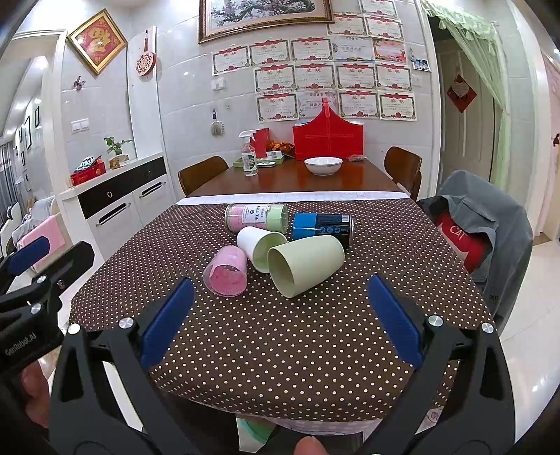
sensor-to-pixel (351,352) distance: 21.1 centimeters
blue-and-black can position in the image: (321,227)
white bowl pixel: (322,165)
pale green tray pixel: no pale green tray in this image
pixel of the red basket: (327,134)
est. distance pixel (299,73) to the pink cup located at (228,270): 135.6 centimeters
